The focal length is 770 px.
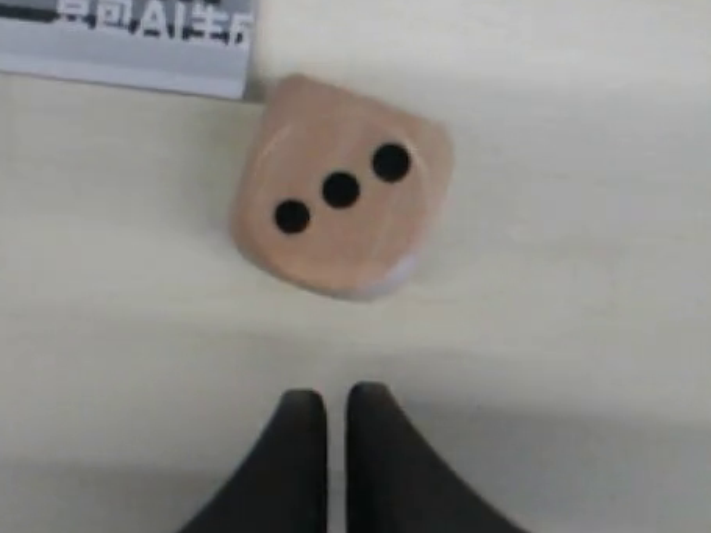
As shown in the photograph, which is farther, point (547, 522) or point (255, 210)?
point (547, 522)

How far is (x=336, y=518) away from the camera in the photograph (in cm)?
15.0

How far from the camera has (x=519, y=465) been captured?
15.0cm

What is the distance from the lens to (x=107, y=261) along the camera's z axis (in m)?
0.136

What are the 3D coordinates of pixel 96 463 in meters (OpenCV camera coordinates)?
(-0.049, 0.038, 0.144)

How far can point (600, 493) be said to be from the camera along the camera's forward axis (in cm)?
15.2

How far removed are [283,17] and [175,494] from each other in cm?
9.0

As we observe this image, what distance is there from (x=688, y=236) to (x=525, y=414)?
43 millimetres

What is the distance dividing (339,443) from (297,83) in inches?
2.71

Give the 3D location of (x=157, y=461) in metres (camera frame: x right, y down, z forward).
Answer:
(-0.038, 0.037, 0.145)

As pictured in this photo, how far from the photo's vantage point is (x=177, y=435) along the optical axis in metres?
0.144

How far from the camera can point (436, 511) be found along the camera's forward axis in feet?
0.261

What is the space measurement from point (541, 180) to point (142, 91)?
71 millimetres

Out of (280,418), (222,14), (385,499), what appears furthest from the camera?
(222,14)

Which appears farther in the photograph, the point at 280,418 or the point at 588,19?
the point at 588,19

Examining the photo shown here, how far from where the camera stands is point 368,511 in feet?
0.294

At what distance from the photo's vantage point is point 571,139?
0.452ft

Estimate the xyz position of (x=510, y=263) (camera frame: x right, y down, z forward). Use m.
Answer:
(0.028, -0.001, 0.141)

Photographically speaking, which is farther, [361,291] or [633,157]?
[633,157]

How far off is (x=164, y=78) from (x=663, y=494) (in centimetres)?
12.0

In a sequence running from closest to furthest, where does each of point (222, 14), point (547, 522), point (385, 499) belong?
1. point (385, 499)
2. point (222, 14)
3. point (547, 522)

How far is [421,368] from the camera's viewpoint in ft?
0.474

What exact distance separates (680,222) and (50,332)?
115mm
